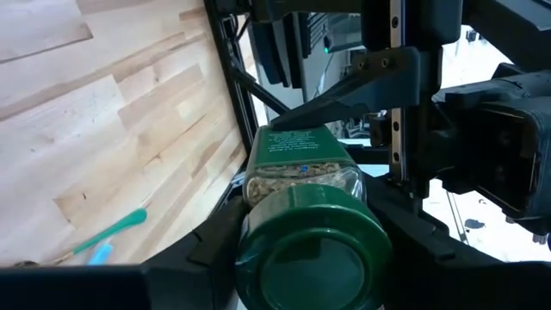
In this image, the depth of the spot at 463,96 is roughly 0.149 metres.
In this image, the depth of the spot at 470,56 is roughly 3.297 metres.
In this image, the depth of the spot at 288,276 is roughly 0.075 metres.
